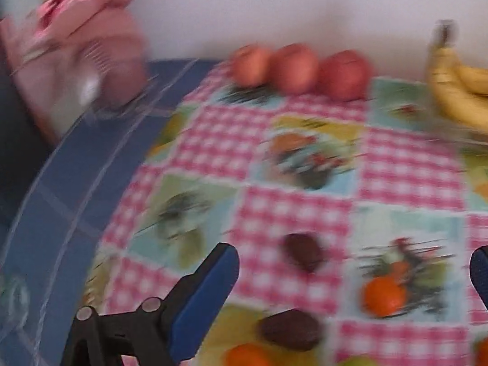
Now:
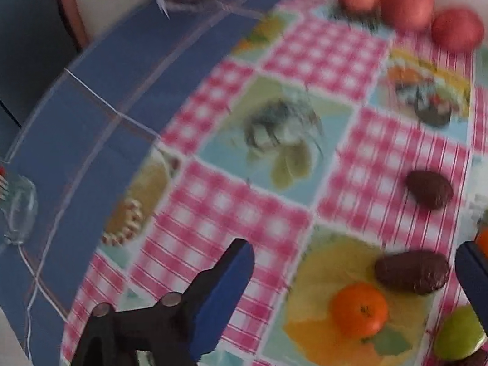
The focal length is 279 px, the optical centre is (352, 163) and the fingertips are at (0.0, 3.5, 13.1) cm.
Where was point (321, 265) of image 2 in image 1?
[218, 331]
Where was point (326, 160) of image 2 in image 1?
[216, 241]
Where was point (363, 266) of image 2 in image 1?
[252, 328]
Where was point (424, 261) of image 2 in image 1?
[289, 322]
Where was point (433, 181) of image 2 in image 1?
[301, 245]
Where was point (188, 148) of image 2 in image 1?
[121, 244]
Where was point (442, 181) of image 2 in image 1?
[310, 243]
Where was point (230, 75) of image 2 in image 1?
[146, 177]
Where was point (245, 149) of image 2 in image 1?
[159, 240]
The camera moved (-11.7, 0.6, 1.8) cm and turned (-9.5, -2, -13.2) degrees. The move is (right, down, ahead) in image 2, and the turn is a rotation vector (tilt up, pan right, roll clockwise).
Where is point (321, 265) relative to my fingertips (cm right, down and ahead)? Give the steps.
Same point in image 1: (218, 331)
Lens distortion: too large to triangulate
Depth by eye ≈ 20.6 cm
Right of the camera ≈ -2.4 cm
Down from the camera ≈ 7.9 cm
From the fingertips = (right, down, depth) - fingertips = (-2.4, 7.9, 20.6) - (0.0, 3.5, 13.1) = (-2.4, 4.4, 7.5) cm
If I closed now, would that point be between the fingertips? no
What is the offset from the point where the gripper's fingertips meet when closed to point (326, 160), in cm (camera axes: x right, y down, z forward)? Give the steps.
Same point in image 1: (216, 241)
Lens distortion: too large to triangulate
Depth by eye ≈ 25.1 cm
Right of the camera = (x - centre x) · depth / focal length = (326 - 352) · 25.1 / 279 = -2.3 cm
Down from the camera = (y - centre y) · depth / focal length = (160 - 163) · 25.1 / 279 = -0.3 cm
From the fingertips = (right, down, depth) - fingertips = (-2.3, -0.3, 25.1) - (0.0, 3.5, 13.1) = (-2.3, -3.8, 12.0) cm
If I closed now, would that point be between the fingertips? no
